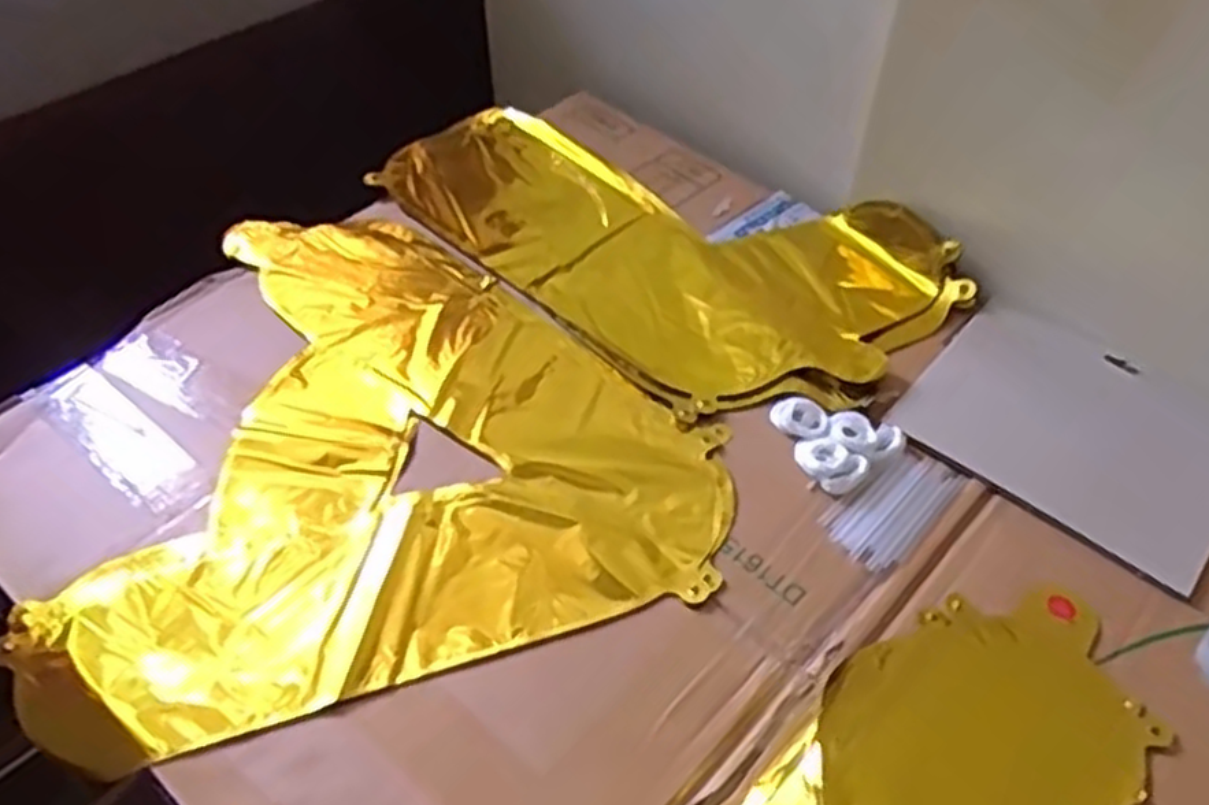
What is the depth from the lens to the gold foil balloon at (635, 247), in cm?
70.1
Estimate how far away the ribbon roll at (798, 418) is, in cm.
58.8
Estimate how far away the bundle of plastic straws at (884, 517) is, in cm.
55.4
